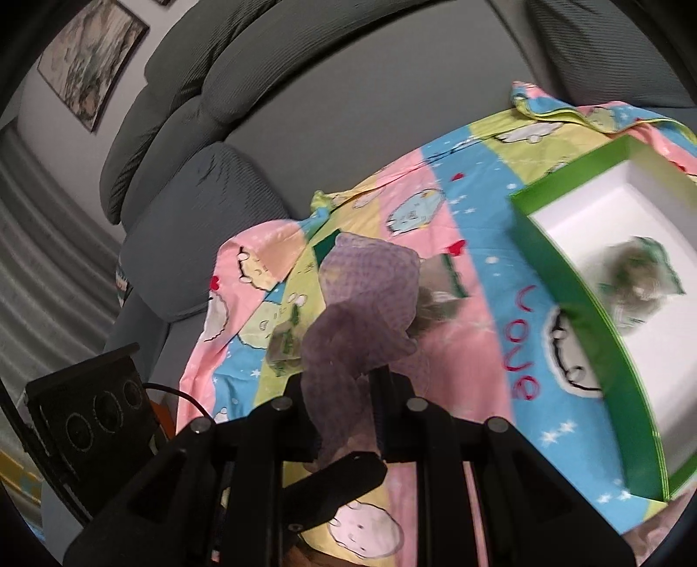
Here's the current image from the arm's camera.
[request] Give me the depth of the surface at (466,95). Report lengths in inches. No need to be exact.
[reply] 17
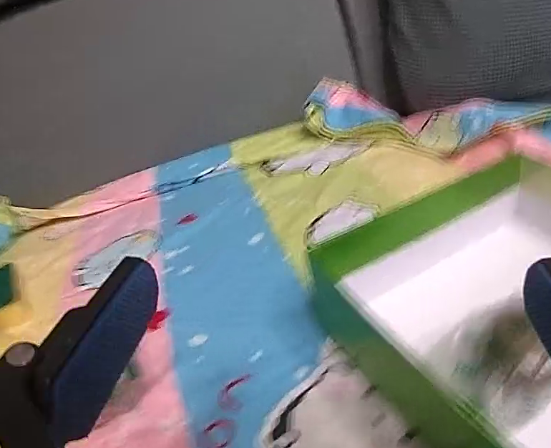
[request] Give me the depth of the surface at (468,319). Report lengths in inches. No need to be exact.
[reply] 9
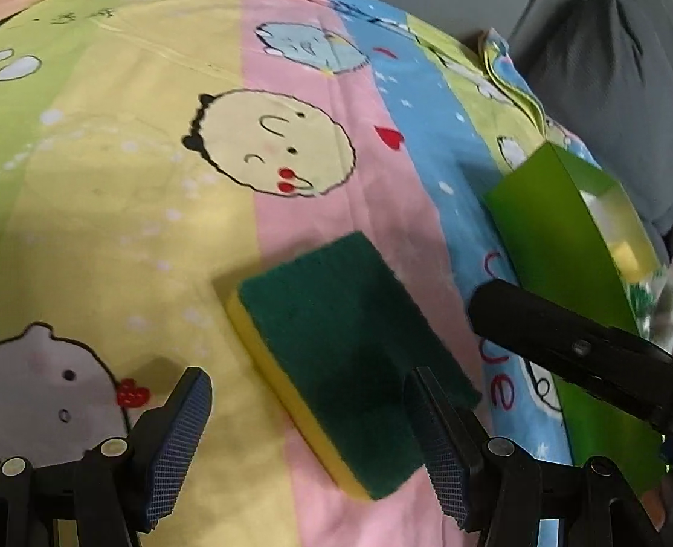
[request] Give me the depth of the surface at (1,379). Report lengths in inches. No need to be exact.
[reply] 4
